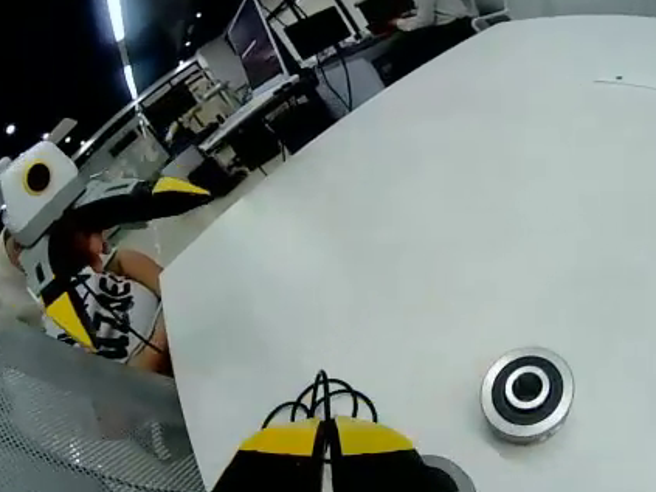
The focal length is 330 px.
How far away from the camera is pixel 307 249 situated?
31.5 cm

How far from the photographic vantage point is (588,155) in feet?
0.66

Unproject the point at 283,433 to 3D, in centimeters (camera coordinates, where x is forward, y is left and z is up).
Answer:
(8.4, 1.3, -5.5)

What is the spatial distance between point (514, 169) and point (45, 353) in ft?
1.39

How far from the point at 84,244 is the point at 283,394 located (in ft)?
0.70

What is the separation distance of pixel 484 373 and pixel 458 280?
6.7 centimetres

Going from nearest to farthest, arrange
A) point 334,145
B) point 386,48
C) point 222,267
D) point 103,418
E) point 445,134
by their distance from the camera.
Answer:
point 103,418, point 445,134, point 222,267, point 334,145, point 386,48

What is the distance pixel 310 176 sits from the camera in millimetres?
462

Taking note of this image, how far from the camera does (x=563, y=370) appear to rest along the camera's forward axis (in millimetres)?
102

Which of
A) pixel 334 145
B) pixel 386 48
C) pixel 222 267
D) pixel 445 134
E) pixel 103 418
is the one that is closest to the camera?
pixel 103 418

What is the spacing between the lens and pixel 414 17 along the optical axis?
162.2 centimetres

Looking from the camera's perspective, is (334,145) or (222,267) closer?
(222,267)

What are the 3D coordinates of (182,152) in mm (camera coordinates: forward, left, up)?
(3477, 1689, 1110)

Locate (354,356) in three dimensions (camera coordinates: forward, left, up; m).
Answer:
(0.192, -0.016, -0.067)

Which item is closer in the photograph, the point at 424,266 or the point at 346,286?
the point at 424,266

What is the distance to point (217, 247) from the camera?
1.479 feet

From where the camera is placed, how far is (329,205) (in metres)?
0.36

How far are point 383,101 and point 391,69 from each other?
159.8 centimetres

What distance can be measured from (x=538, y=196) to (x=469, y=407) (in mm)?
161

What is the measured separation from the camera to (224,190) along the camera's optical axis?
3760 millimetres

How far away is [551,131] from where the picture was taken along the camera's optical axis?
251mm

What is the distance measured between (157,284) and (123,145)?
5.45 meters

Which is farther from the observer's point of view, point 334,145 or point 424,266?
point 334,145
